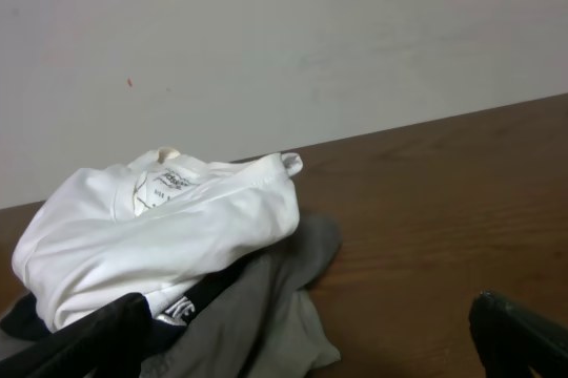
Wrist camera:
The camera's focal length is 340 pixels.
For the fingertips to meet the grey garment at pixel [299, 351], what sideways, vertical and forward/back shift is required in cm? Use signs: + is right and down and forward.
-1, +14, +10
How far must you still advance to be level with the white fabric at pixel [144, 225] in cm?
13
Is the white fabric right of the gripper or left of it?
left
